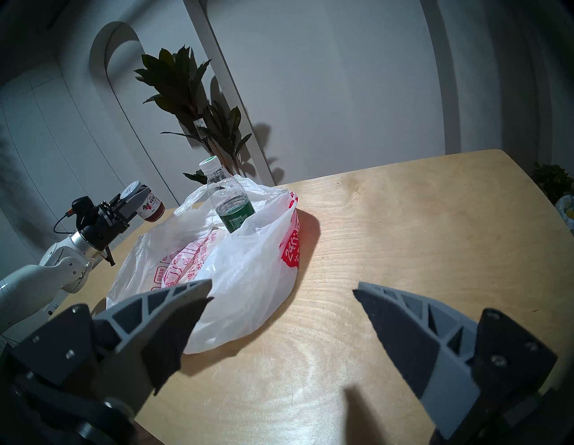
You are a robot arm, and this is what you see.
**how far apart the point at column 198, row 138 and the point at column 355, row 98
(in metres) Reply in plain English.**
Between the point at column 198, row 138 and the point at column 355, row 98, the distance is 1.1 meters.

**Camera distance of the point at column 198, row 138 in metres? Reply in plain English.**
From the lens, the point at column 198, row 138 is about 1.6 meters away.

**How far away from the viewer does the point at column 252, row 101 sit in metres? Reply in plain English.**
In this image, the depth of the point at column 252, row 101 is roughly 1.6 meters.

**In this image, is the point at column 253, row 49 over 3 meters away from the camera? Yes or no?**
no

